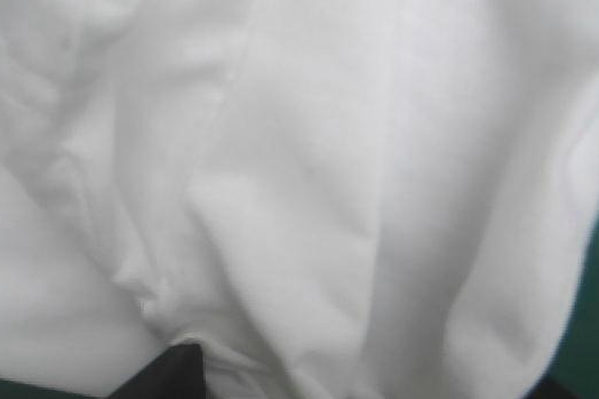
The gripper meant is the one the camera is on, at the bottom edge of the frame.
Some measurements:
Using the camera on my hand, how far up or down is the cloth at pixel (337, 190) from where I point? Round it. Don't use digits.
Up four centimetres.
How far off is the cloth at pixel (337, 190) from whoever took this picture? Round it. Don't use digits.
Eleven centimetres.
